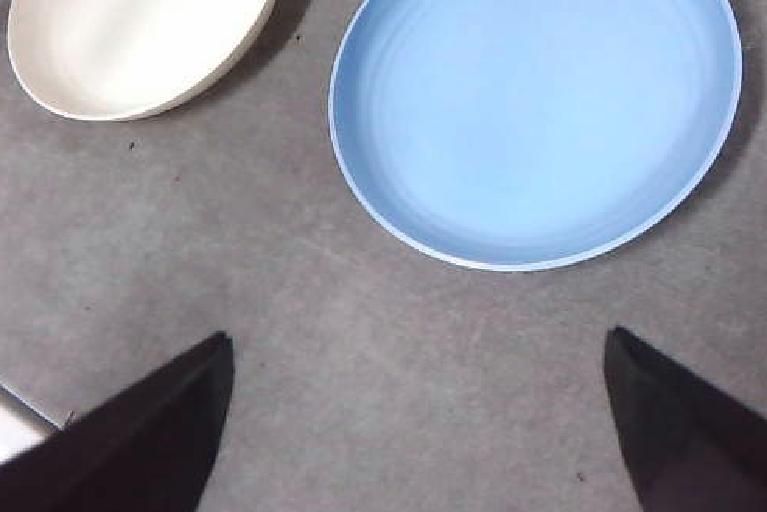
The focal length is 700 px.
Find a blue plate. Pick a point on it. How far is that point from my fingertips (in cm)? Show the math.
Where the fingertips would meet: at (424, 353), depth ≈ 12.3 cm
Blue plate: at (535, 84), depth ≈ 36.0 cm
Ahead = object depth − fingertip depth = 36.0 − 12.3 = 23.7 cm
Right of the fingertips ≈ 5.9 cm
Down from the fingertips ≈ -8.1 cm
Total distance = √(ahead² + right² + down²) = √(23.7² + 5.9² + (-8.1)²) = 25.7 cm
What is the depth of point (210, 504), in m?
0.338
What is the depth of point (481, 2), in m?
0.383
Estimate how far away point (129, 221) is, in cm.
41.1
